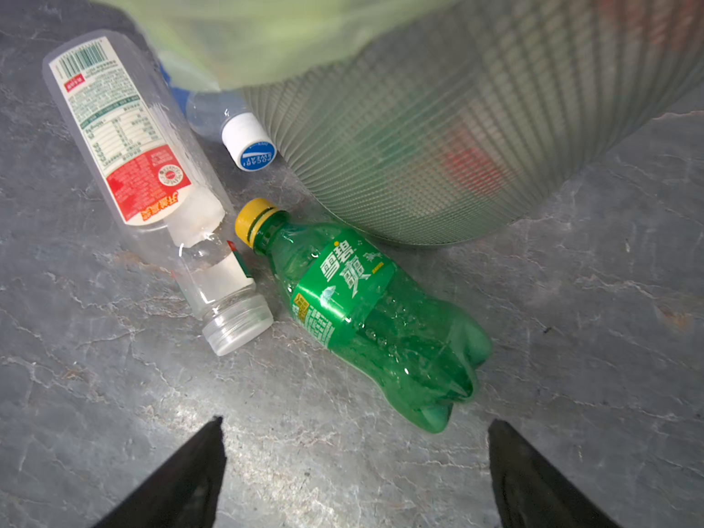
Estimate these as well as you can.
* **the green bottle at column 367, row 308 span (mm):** 159
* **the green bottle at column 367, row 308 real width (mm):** 56
